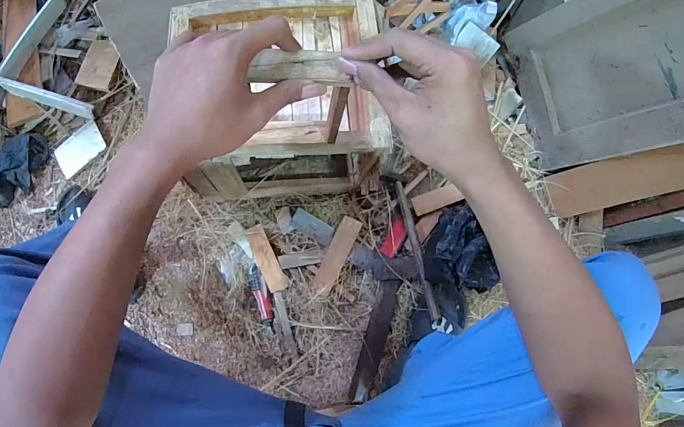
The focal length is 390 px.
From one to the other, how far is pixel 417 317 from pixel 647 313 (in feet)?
1.500

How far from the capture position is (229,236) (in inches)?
27.60

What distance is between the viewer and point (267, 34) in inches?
10.22

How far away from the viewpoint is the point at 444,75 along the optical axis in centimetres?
23.9

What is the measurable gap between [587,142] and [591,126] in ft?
0.113

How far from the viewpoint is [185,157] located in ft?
0.803

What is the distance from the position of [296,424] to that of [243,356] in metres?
0.336

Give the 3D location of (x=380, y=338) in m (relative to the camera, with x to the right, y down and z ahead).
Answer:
(0.074, 0.234, 0.711)

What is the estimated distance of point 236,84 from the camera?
25.5 cm

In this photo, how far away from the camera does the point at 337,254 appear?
0.701m

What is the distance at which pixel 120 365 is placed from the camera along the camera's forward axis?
31.4cm

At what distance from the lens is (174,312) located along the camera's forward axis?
709 mm

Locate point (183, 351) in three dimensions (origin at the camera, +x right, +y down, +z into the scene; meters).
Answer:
(-0.313, 0.266, 0.692)

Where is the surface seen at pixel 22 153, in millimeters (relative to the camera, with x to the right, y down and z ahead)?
(-702, -168, 659)

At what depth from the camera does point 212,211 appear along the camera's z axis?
0.715m

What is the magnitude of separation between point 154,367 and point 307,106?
0.374 meters
